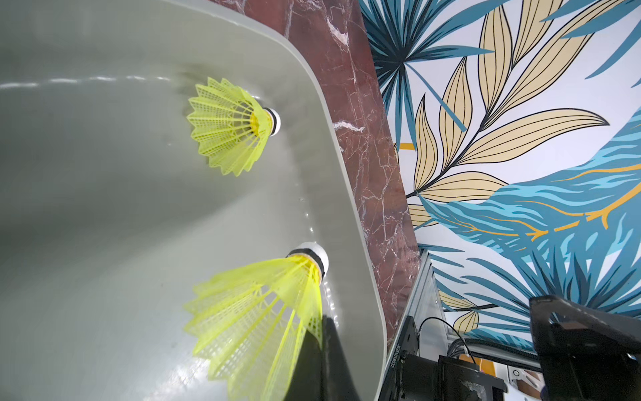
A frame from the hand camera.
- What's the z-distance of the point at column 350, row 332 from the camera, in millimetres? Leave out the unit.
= 286
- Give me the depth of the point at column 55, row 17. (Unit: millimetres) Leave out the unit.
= 100
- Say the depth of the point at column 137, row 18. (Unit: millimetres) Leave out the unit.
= 119
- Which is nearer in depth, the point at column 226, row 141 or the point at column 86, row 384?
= point at column 86, row 384
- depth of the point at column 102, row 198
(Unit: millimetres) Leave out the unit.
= 135
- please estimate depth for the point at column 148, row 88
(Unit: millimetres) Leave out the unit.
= 157
